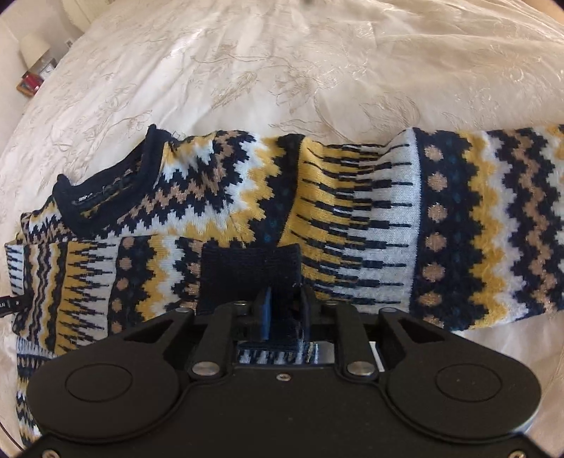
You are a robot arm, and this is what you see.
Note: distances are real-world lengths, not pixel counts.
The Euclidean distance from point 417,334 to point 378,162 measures 0.11 metres.
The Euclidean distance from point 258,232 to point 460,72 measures 0.20 metres.
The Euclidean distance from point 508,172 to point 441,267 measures 0.07 metres.
